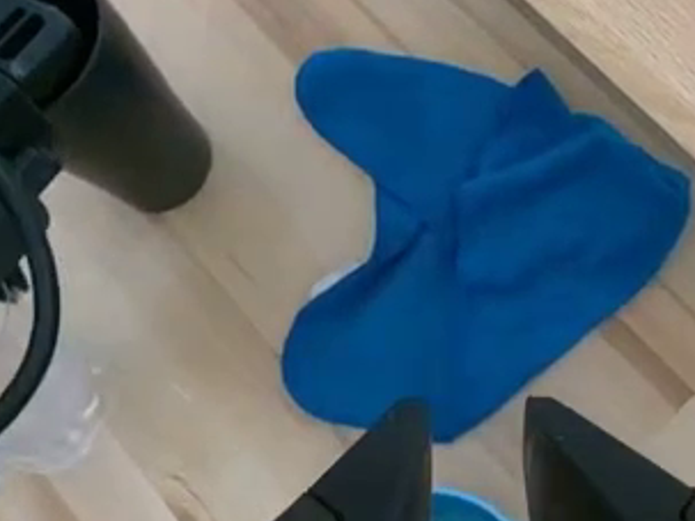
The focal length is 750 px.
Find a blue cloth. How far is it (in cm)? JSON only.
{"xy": [530, 210], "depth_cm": 36.2}
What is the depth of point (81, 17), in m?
0.299
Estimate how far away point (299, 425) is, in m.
0.373
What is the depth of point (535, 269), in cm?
36.3
